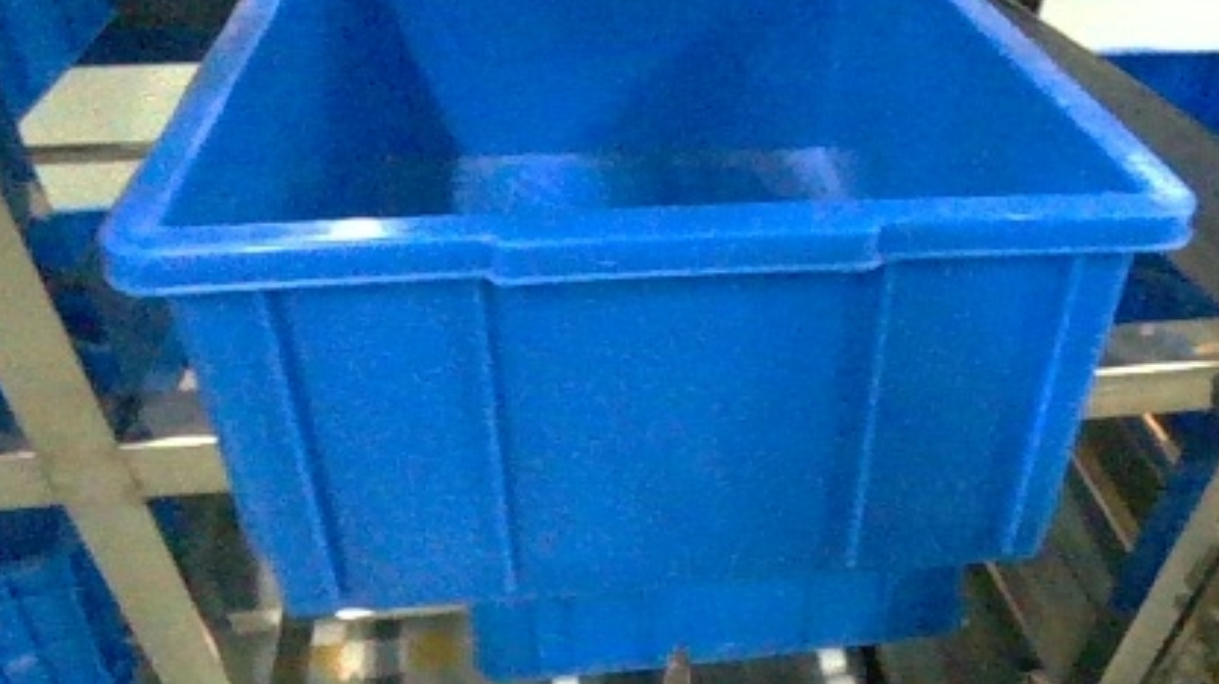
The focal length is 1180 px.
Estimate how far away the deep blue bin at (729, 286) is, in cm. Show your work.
Actual size: about 32.8 cm
Edge pixels: (116, 286), (1120, 286)
Size in pixels = 1120 - 116 = 1004 px
Depth = focal length * actual size / size in pixels = 1180 * 32.8 / 1004 = 38.5 cm
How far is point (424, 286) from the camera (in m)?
0.37
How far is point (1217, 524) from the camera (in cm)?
78.2
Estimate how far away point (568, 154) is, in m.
0.82
